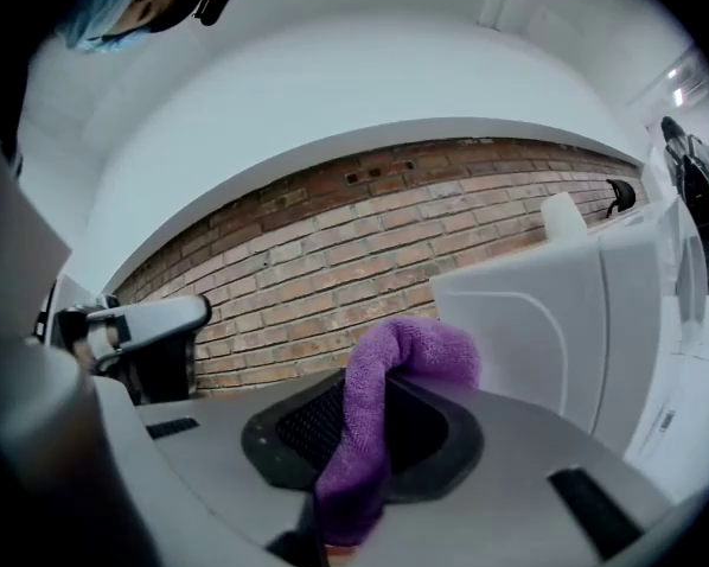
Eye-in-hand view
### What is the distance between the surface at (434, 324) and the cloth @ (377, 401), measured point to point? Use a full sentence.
The surface at (434, 324) and the cloth @ (377, 401) are 5.5 cm apart.

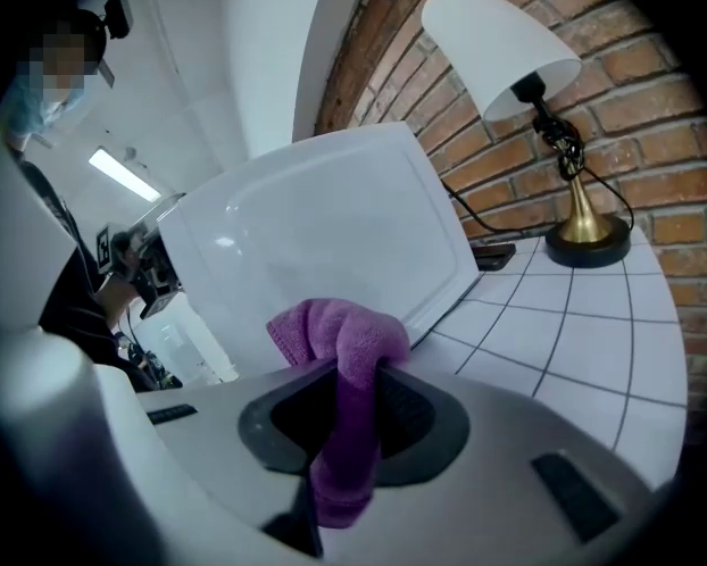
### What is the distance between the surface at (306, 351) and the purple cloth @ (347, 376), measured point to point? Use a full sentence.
The surface at (306, 351) and the purple cloth @ (347, 376) are 3.2 cm apart.

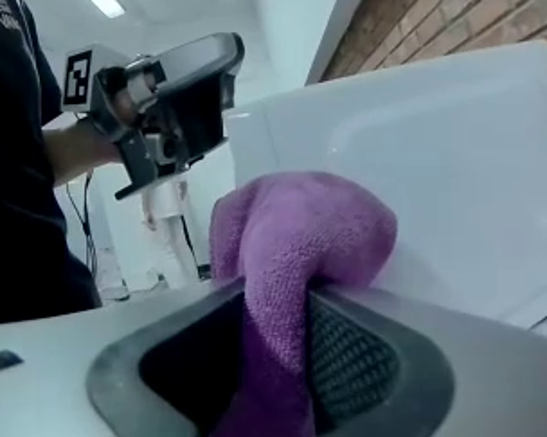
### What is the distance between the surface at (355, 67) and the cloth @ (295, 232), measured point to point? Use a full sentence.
The surface at (355, 67) and the cloth @ (295, 232) are 118.2 cm apart.

